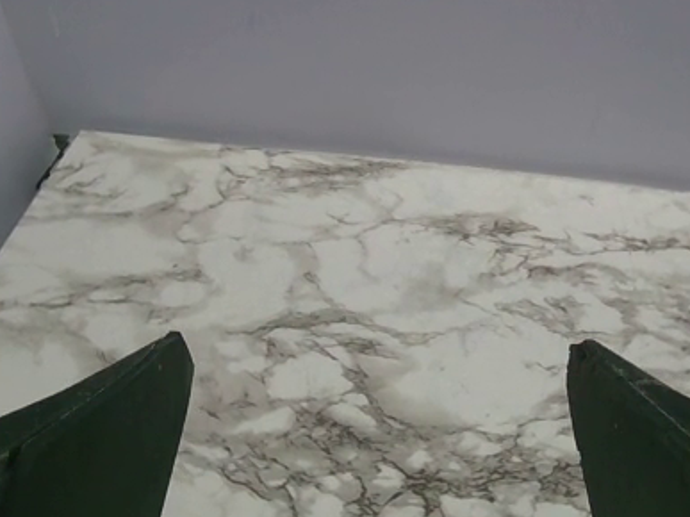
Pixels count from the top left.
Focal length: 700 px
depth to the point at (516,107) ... 61.2 centimeters.
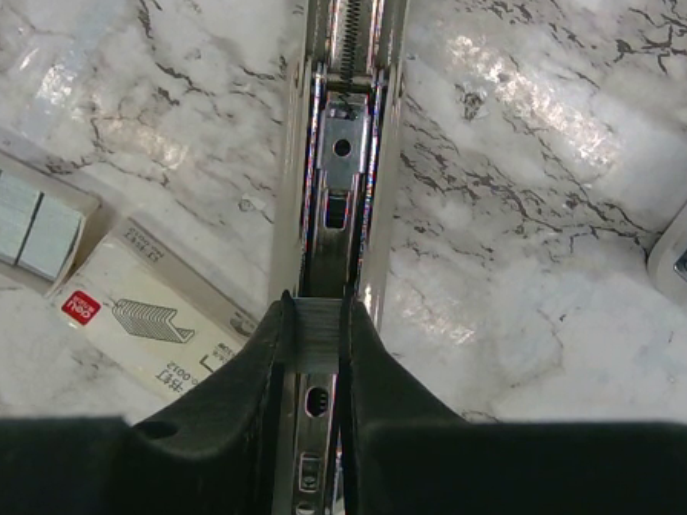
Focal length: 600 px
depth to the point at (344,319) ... 14.6 centimeters.
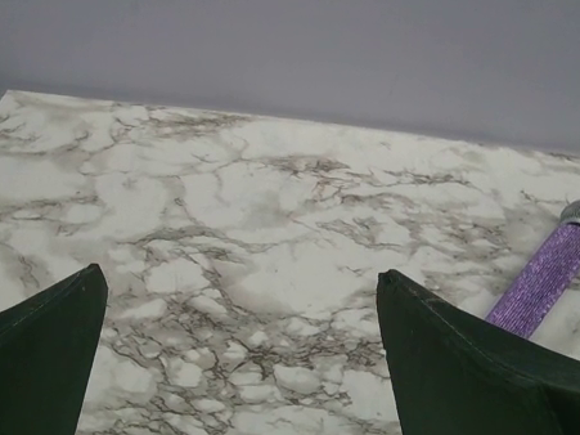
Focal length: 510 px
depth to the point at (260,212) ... 53.7 centimeters.
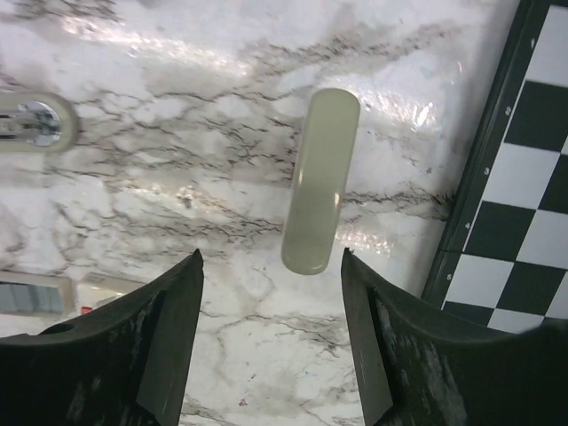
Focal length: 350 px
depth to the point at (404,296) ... 9.5 centimeters.
